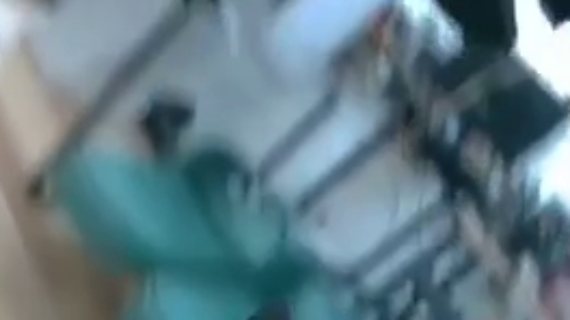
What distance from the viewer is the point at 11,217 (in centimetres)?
40.5

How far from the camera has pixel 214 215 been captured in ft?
1.492

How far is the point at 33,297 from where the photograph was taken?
370mm

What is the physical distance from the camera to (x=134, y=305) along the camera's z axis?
339mm

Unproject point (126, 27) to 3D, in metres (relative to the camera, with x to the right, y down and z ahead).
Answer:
(-0.128, -0.106, 0.569)

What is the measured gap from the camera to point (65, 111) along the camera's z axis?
558 mm

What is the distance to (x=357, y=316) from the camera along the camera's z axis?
47.2cm

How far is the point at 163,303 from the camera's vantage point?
32.6 cm

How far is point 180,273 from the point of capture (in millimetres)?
366

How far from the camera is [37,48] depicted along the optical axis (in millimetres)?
589
